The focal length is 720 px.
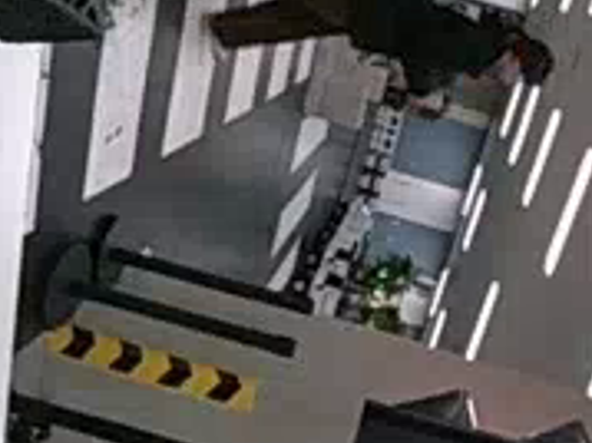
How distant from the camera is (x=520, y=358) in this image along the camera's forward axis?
6.655m

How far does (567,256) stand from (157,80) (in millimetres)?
4368

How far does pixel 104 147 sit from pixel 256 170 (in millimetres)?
2788

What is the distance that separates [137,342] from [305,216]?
22.474ft

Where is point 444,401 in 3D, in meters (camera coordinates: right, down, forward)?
(0.435, 0.526, 2.041)

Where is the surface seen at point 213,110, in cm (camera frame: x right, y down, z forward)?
(-43.5, -59.9, 398.7)

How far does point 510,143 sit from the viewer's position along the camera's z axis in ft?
38.195

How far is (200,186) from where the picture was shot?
4.187 metres

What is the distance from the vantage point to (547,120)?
892.6cm

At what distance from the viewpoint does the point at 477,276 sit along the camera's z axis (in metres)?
10.565

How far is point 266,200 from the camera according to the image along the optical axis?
20.591 ft

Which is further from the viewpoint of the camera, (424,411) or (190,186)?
(190,186)

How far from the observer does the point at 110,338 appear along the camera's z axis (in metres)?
2.726

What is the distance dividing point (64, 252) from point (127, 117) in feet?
1.993

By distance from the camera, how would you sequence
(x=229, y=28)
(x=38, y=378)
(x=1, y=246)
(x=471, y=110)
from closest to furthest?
(x=1, y=246) → (x=38, y=378) → (x=229, y=28) → (x=471, y=110)

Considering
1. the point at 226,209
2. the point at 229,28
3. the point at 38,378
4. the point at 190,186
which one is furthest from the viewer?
the point at 226,209

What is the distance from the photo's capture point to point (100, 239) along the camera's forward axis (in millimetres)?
2967

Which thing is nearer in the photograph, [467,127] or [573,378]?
[573,378]

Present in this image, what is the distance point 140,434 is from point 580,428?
48.81 inches

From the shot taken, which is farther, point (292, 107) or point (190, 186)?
point (292, 107)

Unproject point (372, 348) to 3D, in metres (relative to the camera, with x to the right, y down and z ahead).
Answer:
(0.343, 0.566, 3.152)

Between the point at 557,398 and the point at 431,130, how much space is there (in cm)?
1304.3

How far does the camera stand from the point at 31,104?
2.304 ft
